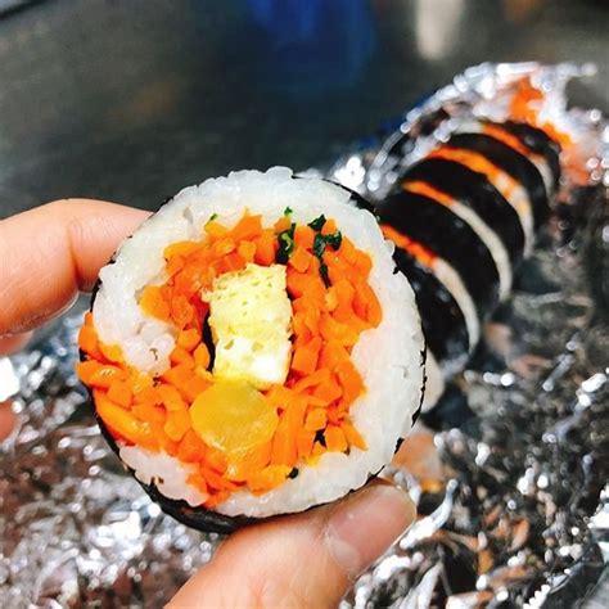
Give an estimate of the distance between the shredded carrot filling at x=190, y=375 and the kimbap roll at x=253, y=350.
about 9 mm
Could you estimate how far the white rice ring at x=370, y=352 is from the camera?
about 177 mm
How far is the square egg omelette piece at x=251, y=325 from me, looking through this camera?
about 169 mm
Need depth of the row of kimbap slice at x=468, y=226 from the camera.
about 258 mm
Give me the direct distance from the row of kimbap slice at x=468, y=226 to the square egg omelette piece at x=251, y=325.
about 100 mm
